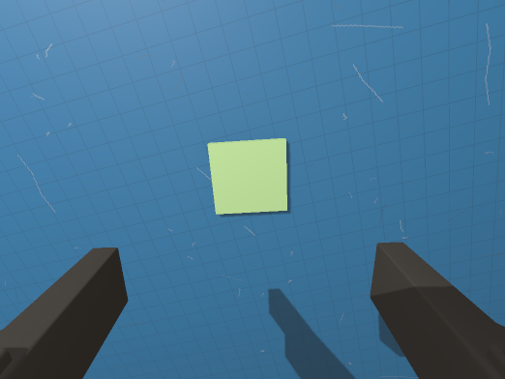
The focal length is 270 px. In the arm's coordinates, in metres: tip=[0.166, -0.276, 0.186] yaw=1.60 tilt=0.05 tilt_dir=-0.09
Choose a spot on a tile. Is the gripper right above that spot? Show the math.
Tile: pixel (249, 175)
Spot straight below the gripper: (248, 177)
Offset right in the image ≈ 0.001 m
Offset up in the image ≈ 0.002 m
Image right, in the arm's axes = (cos(yaw), sin(yaw)) = (cos(1.60), sin(1.60)) = (-0.029, 1.000)
Image up, in the arm's axes = (-sin(yaw), cos(yaw)) = (-1.000, -0.029)
Move = offset right × image right + offset up × image up = 0.001 × (-0.029, 1.000) + 0.002 × (-1.000, -0.029) = (-0.002, 0.001) m
Target = tip + move = (0.166, -0.276) + (-0.002, 0.001) = (0.164, -0.275) m
Distance to move = √((-0.002)² + 0.001²) = 0.002 m
Lined up (within 0.02 m)? 0.002 < 0.02, so yes
